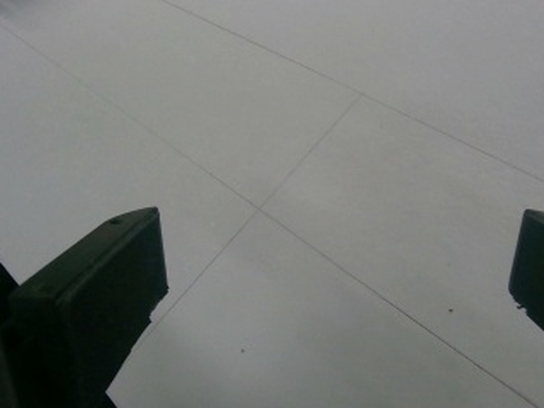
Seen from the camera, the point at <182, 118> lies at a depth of 237 mm.
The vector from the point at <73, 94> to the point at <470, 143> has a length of 259 mm.
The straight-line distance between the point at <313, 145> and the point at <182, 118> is 88 mm.
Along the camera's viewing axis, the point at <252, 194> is 201 mm out.
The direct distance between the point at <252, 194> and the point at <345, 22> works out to 138 mm.
